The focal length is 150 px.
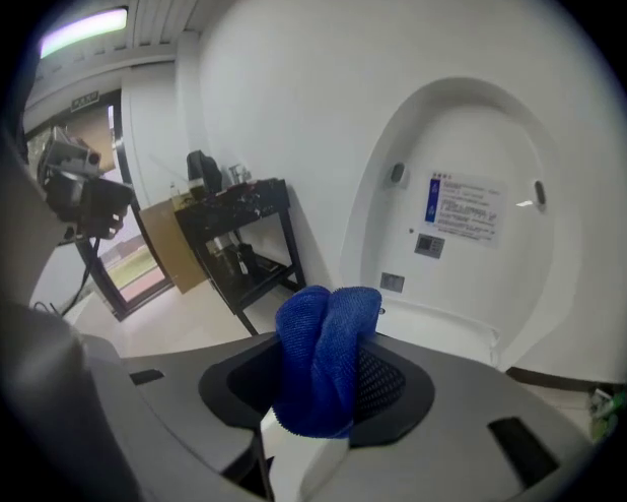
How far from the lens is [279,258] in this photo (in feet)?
4.192

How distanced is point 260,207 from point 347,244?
1.772ft

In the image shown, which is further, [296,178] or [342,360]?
[296,178]

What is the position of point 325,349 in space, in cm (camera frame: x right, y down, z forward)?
(0.7, 6.0, 8.4)

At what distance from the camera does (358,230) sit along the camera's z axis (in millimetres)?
328

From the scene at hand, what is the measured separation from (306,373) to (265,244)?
130.8 centimetres

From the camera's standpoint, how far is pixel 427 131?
0.218 m

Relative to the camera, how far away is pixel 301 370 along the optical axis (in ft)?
0.279

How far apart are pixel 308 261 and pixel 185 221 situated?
779mm

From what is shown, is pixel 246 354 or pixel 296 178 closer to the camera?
pixel 246 354

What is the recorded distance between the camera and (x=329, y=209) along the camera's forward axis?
28.61 inches

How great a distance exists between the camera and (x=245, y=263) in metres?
0.913

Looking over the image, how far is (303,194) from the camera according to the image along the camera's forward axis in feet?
2.529

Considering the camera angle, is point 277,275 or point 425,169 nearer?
point 425,169

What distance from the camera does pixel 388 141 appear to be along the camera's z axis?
0.251m

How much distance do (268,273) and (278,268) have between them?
0.262ft

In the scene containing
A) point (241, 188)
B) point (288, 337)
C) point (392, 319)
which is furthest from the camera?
point (241, 188)

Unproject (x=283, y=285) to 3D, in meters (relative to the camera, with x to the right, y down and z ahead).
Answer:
(-0.307, 0.349, 1.540)

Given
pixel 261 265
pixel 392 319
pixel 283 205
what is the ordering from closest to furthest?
1. pixel 392 319
2. pixel 283 205
3. pixel 261 265

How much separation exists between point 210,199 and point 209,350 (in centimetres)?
62.2

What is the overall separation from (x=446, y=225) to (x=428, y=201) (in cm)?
6.5

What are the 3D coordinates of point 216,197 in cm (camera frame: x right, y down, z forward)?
(-38.4, -21.0, 53.3)

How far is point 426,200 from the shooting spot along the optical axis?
0.273 metres
